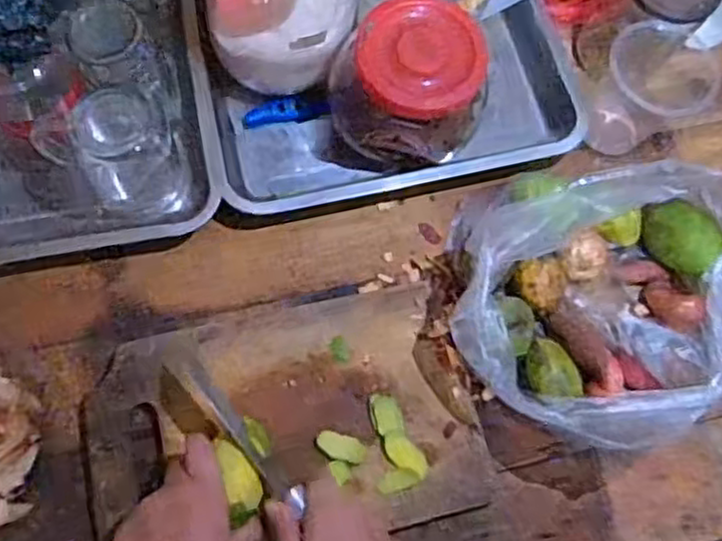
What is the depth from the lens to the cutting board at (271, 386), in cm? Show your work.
Edge pixels: (90, 510), (485, 443)
True size parallel to the image plane ~ 31.4 cm
Size in pixels = sqrt((485 - 90)**2 + (510 - 443)**2) = 401 px
Focal length ~ 720 px
Depth = focal length * true size / size in pixels = 720 * 31.4 / 401 = 56.4 cm
